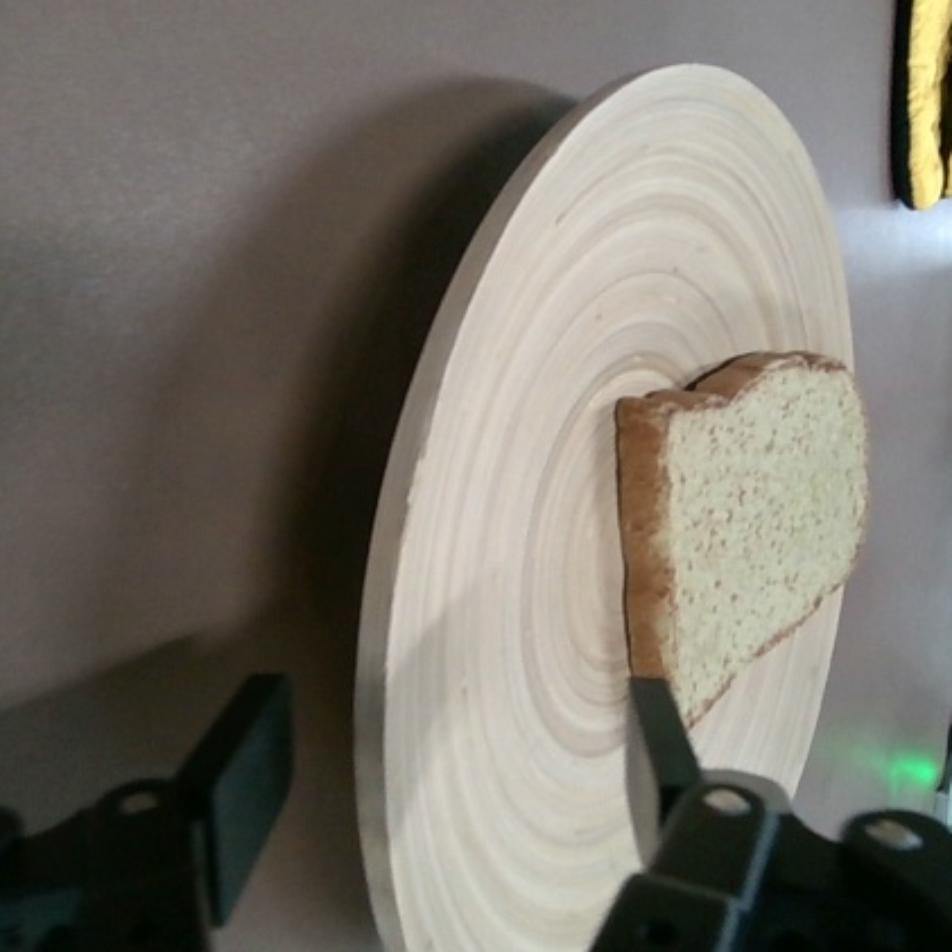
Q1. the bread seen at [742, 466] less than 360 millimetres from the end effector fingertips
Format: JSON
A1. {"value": true}

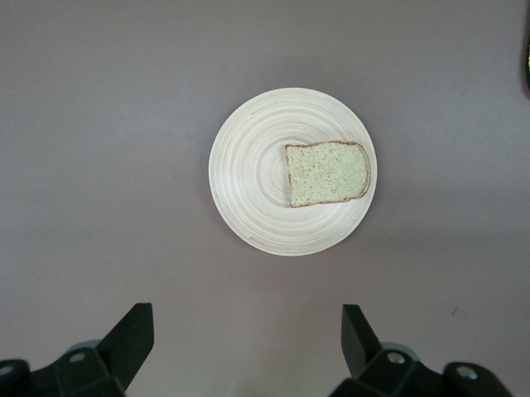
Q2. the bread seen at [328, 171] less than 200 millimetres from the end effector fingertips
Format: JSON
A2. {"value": false}

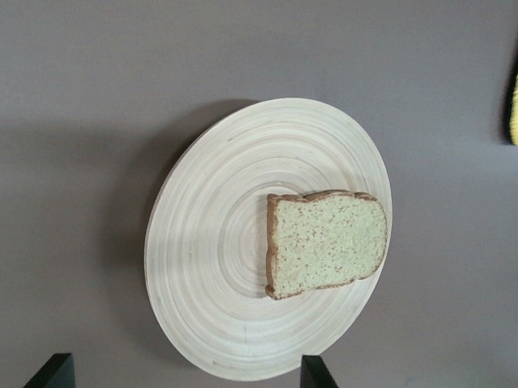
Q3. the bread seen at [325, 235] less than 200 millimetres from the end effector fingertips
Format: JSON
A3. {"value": false}

